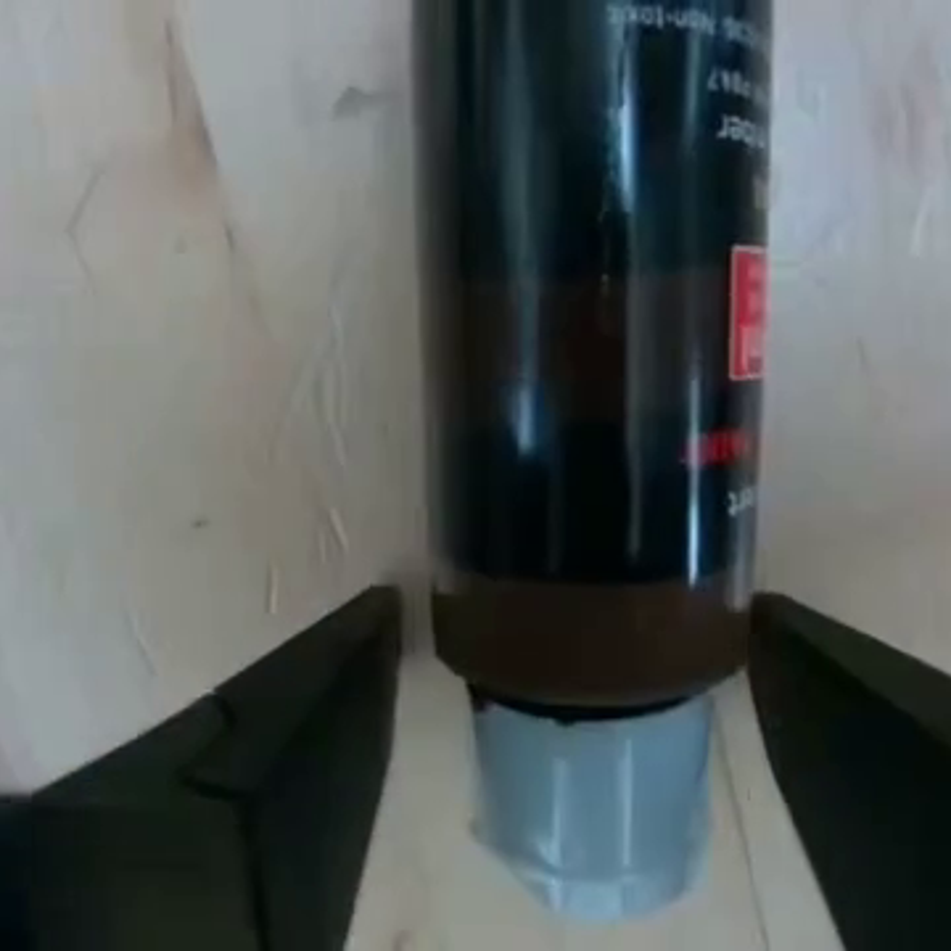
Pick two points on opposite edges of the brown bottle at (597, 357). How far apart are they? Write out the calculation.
True size ≈ 3.2 cm
Opposite edges: (429, 357), (759, 357)
Apparent size = 759 - 429 = 330 px
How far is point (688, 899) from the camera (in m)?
0.114
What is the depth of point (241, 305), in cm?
9.9
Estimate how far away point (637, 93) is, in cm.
7.4
